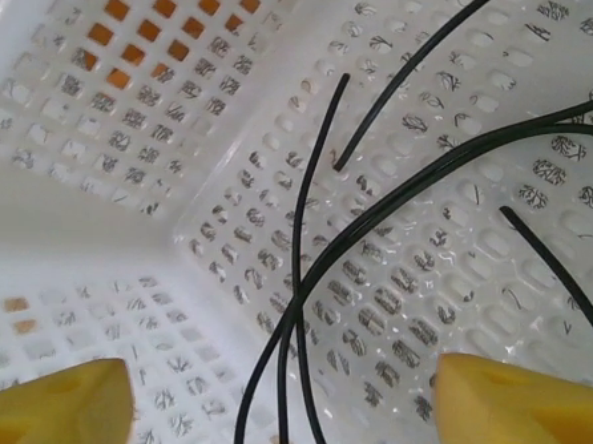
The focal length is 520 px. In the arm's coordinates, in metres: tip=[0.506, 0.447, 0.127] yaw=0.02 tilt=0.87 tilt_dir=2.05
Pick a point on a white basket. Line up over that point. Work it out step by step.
White basket: pixel (85, 202)
Where the gripper would land: (417, 364)
Gap right in the picture ≈ -0.114 m
Gap up in the picture ≈ 0.062 m
Picture right, in the arm's axes = (cos(yaw), sin(yaw)) = (cos(0.02), sin(0.02)) = (1.000, 0.020)
Picture up, in the arm's axes = (-sin(yaw), cos(yaw)) = (-0.020, 1.000)
Move = gap right × picture right + gap up × picture up = -0.114 × (1.000, 0.020) + 0.062 × (-0.020, 1.000) = (-0.115, 0.060) m
Target = tip + move = (0.506, 0.447) + (-0.115, 0.060) = (0.391, 0.507) m
Length of the move = √((-0.115)² + 0.060²) = 0.130 m
Lined up already (within 0.02 m)? 0.130 ≥ 0.02, so no
